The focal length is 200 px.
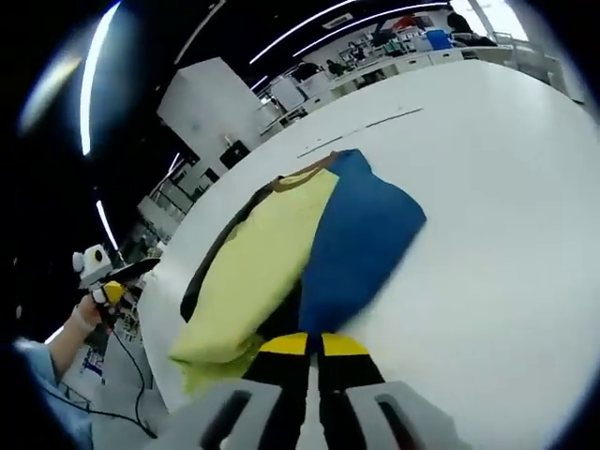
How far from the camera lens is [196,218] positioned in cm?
84.7

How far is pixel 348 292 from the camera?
0.404ft

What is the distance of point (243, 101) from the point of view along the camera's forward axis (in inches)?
84.75

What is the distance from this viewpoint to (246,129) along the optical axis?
2.209 metres

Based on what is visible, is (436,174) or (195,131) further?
(195,131)

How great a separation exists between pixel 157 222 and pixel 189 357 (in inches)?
236.75

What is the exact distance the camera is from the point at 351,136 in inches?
12.93

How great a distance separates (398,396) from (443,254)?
0.098 metres

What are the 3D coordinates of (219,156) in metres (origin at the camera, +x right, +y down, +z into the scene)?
(-1.335, -1.237, 2.515)

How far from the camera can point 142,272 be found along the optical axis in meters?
0.281

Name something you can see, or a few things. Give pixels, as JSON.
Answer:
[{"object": "T-shirt", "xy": [282, 244]}]

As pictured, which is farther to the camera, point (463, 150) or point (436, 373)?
point (463, 150)

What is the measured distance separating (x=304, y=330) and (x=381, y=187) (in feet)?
0.419

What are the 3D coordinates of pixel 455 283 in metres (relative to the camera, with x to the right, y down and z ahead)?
(0.088, 0.027, 0.095)

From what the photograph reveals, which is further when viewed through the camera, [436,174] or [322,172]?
[322,172]

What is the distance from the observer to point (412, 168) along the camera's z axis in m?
0.179

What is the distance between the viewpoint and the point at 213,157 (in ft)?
8.448

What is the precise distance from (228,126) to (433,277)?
2.696 metres
